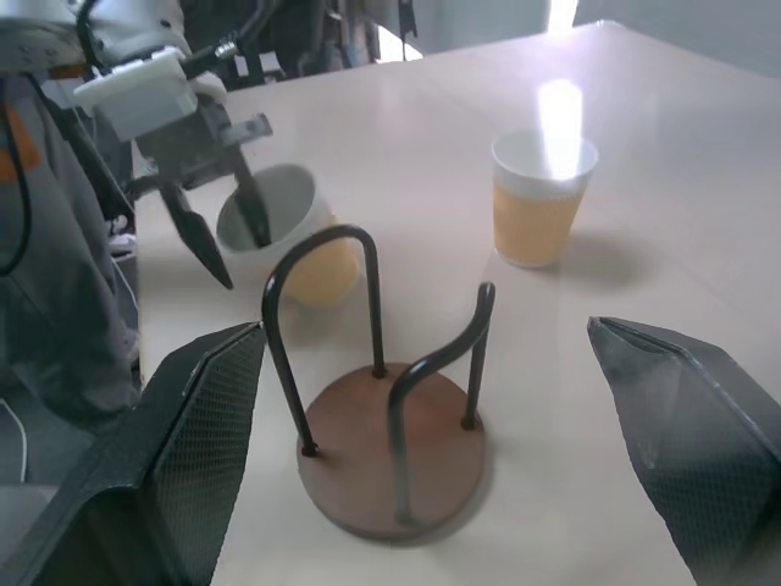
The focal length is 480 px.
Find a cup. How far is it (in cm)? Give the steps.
Position in the image: (554, 189)
Opposite edges: (493, 198), (581, 198)
Size in pixels = 581 - 493 = 88 px
Actual size ≈ 6.0 cm
Distance from the camera = focal length * actual size / size in pixels = 480 * 6.0 / 88 = 32.7 cm
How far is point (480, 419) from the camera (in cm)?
27.6
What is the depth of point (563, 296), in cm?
35.5
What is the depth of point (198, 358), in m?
0.08
